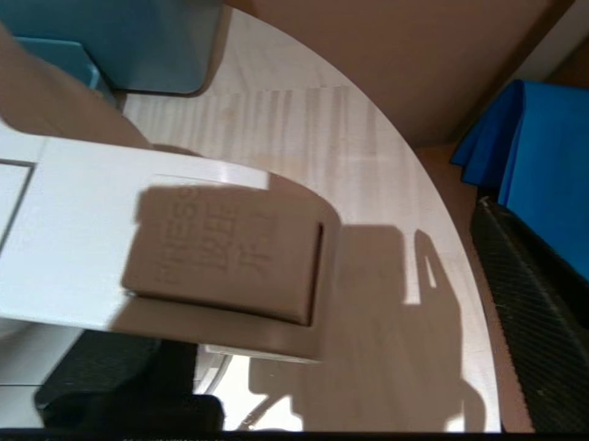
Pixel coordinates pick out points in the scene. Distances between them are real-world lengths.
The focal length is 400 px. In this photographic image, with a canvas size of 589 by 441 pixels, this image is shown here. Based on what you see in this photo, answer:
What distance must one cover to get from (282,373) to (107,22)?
0.21 m

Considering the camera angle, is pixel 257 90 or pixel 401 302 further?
pixel 257 90

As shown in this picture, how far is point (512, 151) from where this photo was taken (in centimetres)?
42.1

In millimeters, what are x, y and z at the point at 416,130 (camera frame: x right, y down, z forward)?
(202, -149, 642)

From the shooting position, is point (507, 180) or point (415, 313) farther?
point (507, 180)

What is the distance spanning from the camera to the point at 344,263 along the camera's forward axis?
0.23m

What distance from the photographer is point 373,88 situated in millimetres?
527

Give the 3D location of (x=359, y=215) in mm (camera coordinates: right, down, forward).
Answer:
(40, -3, 245)

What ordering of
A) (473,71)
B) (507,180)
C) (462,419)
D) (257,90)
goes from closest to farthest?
(462,419) → (257,90) → (507,180) → (473,71)

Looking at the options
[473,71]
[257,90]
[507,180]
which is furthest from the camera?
[473,71]

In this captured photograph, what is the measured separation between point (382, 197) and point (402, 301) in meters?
0.07

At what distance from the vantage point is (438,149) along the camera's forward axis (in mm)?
647

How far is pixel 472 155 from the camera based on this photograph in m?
0.54

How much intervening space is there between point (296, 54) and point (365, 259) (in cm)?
16.2

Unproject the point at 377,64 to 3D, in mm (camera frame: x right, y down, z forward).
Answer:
(102, -193, 481)

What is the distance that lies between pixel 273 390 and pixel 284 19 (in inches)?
13.95

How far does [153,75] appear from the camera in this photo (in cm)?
26.4

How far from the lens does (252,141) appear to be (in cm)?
26.8

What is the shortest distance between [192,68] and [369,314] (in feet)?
0.62

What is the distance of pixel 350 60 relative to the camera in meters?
0.47

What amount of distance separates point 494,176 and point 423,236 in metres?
0.35

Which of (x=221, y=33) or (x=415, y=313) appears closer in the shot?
(x=415, y=313)

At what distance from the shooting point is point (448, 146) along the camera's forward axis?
0.65 metres
